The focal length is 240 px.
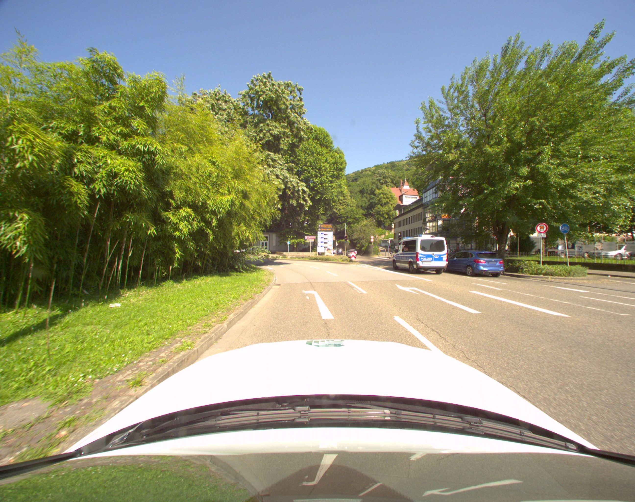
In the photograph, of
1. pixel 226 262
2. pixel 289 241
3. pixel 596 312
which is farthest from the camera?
pixel 289 241

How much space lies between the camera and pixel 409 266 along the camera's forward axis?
15744mm

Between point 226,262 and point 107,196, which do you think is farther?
point 226,262

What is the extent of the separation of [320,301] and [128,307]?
468cm

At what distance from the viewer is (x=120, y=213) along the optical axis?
707cm

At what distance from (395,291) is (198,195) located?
8.02 meters

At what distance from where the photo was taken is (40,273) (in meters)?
4.93

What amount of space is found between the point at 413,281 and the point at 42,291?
11891mm

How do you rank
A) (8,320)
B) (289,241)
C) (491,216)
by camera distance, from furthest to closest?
(289,241)
(491,216)
(8,320)

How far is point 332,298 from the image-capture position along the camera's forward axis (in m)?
7.35

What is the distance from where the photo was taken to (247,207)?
11880 millimetres

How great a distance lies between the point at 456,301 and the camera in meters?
6.71

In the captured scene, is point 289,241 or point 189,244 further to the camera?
point 289,241

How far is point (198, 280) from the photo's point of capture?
10229 mm

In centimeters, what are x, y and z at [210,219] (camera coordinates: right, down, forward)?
(-451, -120, 958)

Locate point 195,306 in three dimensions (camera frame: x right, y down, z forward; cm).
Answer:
(-300, 132, 563)

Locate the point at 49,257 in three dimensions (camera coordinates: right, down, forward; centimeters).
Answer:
(-495, 14, 431)

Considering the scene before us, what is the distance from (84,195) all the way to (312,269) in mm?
15065

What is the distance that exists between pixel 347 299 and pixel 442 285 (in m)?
4.61

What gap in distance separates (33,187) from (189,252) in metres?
5.42

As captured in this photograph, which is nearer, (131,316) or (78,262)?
(131,316)

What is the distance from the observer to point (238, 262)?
13.8 m

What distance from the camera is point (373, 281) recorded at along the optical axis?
1112 cm
